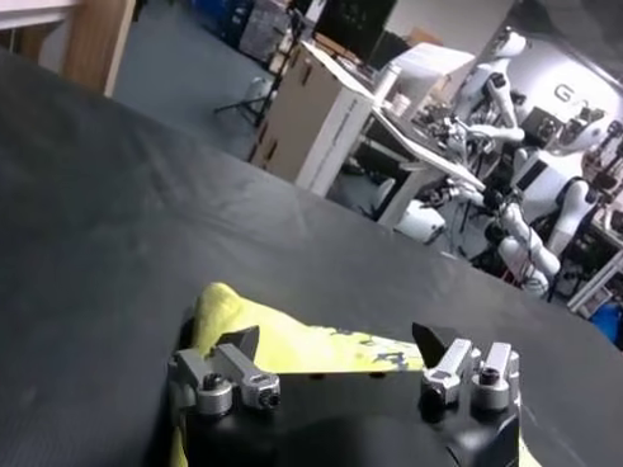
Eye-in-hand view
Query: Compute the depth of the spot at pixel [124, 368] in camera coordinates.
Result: Roughly 25.0cm from the viewpoint.
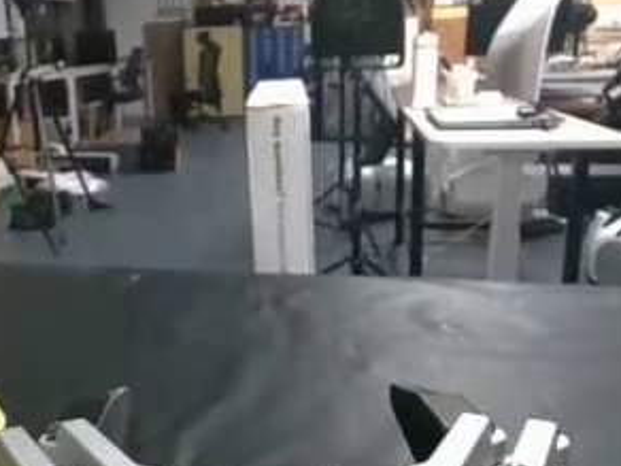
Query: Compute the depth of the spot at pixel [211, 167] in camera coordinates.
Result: Roughly 532.3cm from the viewpoint.
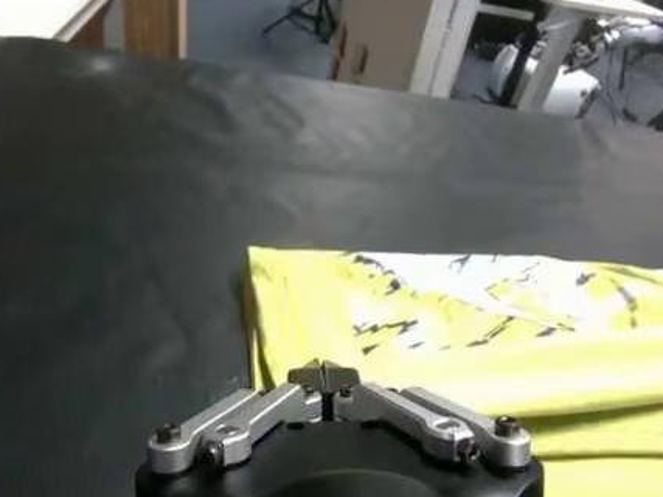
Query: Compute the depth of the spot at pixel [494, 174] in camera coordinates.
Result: Roughly 49.3cm from the viewpoint.
